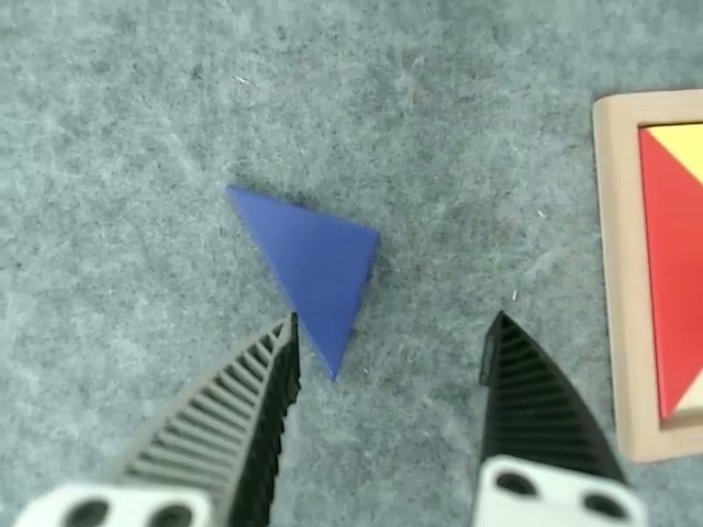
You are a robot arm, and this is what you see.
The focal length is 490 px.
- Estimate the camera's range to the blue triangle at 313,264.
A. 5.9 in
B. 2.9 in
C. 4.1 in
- A
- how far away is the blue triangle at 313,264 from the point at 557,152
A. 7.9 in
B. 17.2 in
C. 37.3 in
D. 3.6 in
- D
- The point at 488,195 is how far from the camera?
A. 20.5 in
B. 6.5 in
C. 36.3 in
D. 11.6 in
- B
